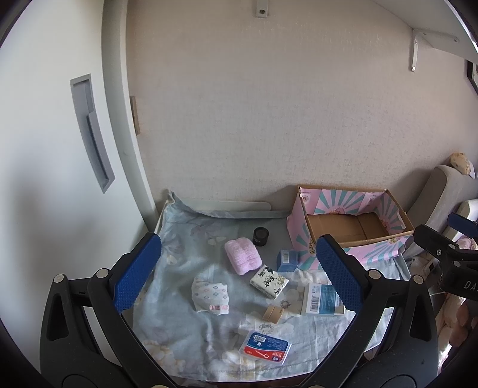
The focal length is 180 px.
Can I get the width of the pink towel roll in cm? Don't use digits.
Six centimetres
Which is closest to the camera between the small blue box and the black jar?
The small blue box
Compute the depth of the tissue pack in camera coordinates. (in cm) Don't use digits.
Thirty-five centimetres
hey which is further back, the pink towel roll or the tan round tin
The pink towel roll
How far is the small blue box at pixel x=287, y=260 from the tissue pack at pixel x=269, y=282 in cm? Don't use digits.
Six centimetres
